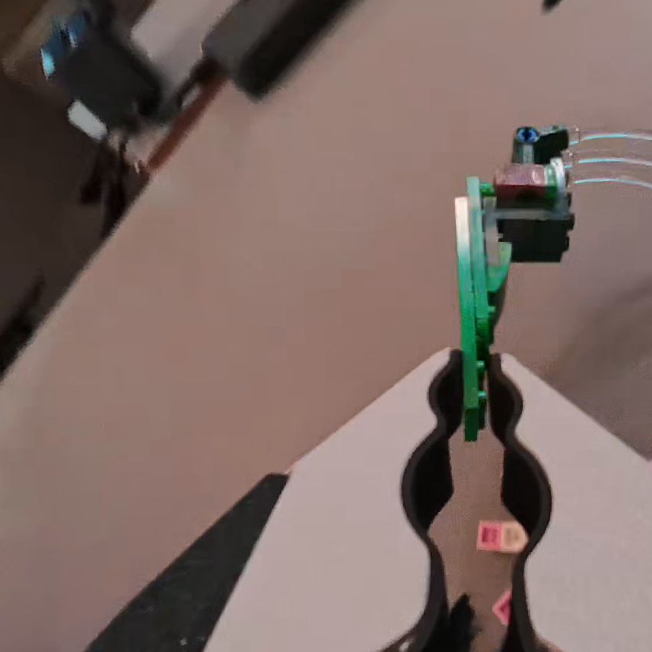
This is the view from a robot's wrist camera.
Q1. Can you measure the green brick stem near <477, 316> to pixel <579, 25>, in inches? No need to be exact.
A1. Roughly 7 in in a straight line.

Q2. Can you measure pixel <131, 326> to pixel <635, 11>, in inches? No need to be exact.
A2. Roughly 11 in in a straight line.

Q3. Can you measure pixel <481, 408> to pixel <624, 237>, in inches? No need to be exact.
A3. Roughly 4 in in a straight line.

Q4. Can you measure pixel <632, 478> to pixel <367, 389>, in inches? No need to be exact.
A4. Roughly 6 in in a straight line.

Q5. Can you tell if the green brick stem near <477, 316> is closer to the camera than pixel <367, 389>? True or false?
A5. True.

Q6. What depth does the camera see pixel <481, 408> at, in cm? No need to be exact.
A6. Roughly 13 cm from the viewpoint.

